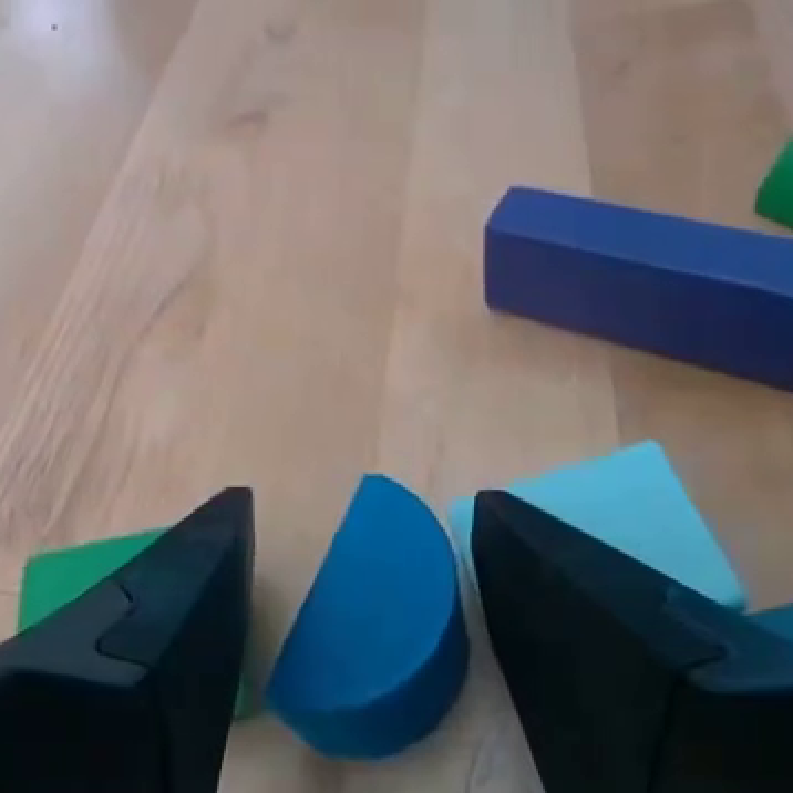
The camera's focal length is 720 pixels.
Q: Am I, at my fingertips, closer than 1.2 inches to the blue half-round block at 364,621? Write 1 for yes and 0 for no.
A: 1
